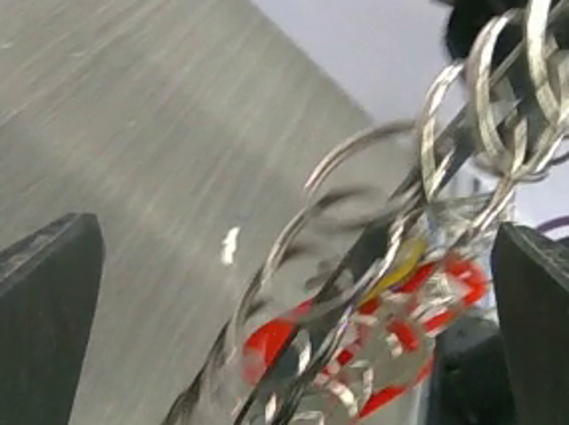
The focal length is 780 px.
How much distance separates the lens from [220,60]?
57.7cm

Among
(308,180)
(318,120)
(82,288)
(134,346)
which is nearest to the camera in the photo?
(82,288)

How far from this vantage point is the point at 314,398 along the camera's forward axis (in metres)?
0.236

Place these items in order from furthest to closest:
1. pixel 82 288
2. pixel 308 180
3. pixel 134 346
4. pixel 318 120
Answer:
1. pixel 318 120
2. pixel 308 180
3. pixel 134 346
4. pixel 82 288

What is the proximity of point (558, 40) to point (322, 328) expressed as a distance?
3.90 inches

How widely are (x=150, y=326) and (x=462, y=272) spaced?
0.642ft

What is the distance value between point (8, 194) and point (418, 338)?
0.713 ft

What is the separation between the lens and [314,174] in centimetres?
56.6

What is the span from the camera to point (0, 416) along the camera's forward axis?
10.3 cm

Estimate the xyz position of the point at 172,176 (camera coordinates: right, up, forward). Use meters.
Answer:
(-0.065, 0.021, 0.459)

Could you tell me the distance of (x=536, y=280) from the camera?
0.120 m

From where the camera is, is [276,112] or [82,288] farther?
[276,112]

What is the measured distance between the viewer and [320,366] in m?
0.225

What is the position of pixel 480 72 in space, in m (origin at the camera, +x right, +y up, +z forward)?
(0.046, 0.033, 0.181)

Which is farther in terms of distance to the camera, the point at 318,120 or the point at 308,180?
the point at 318,120

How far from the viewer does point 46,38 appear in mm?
452

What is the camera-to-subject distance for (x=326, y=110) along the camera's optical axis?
649 millimetres

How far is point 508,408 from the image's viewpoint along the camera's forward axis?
1.593 feet

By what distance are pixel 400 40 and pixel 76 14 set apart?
0.338 meters

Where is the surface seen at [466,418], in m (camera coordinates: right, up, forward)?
(0.114, -0.128, 0.498)

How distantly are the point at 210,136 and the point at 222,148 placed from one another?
0.011m

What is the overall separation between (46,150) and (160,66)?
13.8 centimetres
